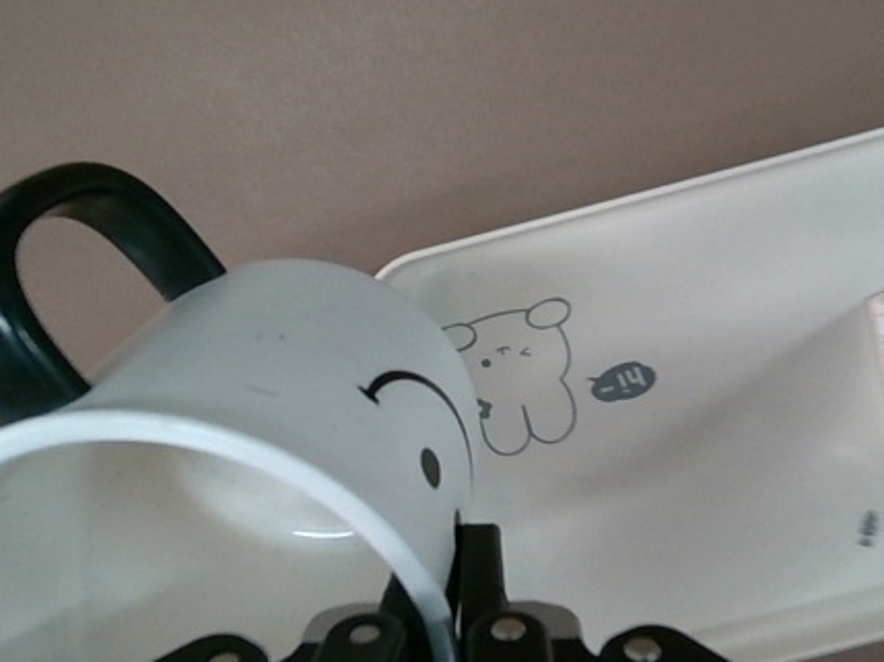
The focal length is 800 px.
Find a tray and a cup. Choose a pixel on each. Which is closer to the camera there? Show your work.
Tray: pixel (693, 467), depth ≈ 35.9 cm
Cup: pixel (262, 460), depth ≈ 11.3 cm
Compare the depths: 11.3 < 35.9
Closer to the camera: cup
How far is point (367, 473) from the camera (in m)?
0.12
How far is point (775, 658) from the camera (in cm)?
36.9
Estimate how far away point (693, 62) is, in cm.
33.5
